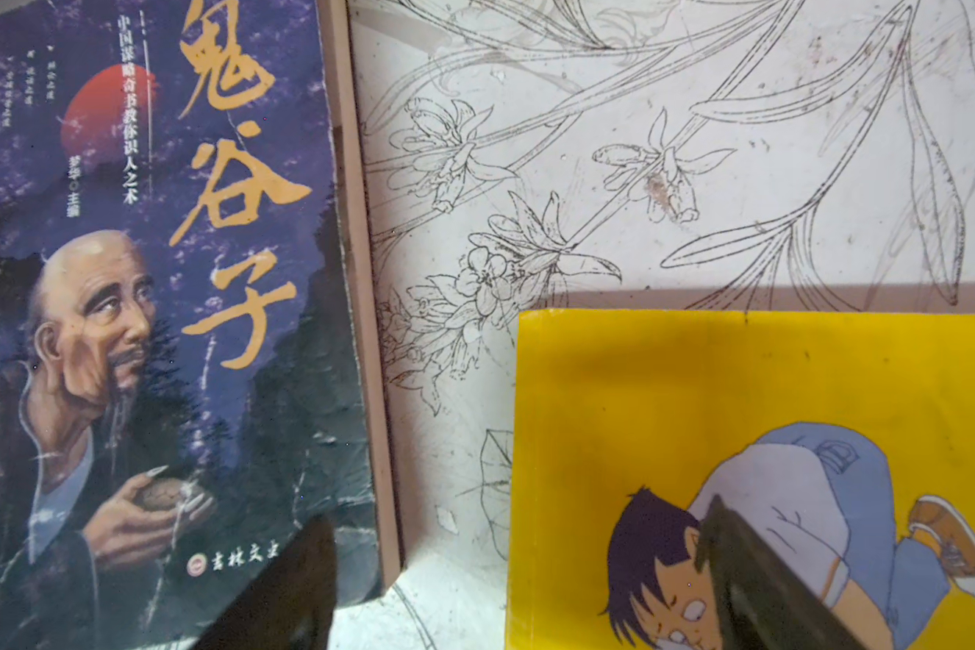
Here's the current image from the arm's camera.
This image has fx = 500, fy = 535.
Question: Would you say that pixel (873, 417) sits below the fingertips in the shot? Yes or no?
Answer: No

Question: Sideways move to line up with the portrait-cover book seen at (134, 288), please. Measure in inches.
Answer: Left by 4.9 in

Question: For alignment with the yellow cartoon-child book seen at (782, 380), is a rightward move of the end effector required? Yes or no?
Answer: Yes

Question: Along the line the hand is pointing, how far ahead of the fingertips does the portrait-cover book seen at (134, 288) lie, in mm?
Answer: Roughly 81 mm

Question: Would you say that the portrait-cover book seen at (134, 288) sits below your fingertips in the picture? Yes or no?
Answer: No

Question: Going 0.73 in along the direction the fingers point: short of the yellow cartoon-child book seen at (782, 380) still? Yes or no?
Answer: Yes

